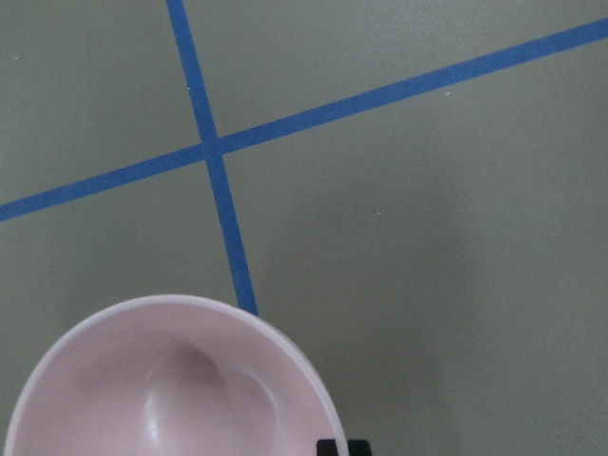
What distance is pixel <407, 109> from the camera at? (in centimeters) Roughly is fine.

approximately 23 cm

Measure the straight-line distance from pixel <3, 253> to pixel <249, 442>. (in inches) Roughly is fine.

approximately 7 in

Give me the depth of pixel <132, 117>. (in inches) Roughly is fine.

approximately 10 in

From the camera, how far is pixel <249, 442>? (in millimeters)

approximately 202 mm

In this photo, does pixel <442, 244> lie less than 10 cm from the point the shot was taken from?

no

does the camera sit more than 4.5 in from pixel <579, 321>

yes

